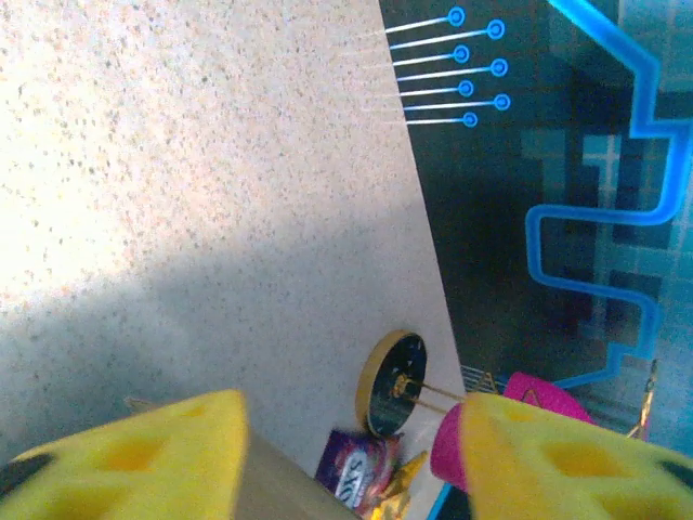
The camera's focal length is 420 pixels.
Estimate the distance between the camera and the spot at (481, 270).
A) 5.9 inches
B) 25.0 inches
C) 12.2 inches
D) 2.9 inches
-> B
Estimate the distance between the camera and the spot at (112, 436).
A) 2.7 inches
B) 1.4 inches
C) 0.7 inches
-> A
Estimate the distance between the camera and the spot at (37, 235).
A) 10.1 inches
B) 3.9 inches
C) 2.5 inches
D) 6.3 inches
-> A
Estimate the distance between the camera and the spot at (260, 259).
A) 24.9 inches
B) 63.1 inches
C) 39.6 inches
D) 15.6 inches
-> D
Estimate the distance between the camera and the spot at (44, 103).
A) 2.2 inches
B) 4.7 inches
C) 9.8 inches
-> C
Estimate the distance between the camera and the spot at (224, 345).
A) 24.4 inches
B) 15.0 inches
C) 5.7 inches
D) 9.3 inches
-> B
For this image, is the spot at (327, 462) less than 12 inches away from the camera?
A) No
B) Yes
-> A
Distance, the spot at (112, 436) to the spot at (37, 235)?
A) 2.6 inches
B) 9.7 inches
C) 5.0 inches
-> B
